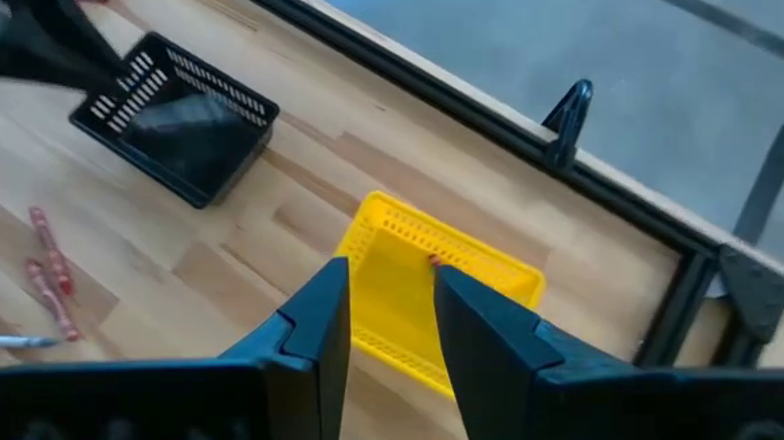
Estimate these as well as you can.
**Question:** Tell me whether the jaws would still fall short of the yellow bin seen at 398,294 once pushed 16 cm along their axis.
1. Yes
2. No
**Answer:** 1

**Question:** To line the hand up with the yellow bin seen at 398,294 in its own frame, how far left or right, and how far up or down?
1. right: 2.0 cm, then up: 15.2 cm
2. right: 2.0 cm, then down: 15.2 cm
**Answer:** 2

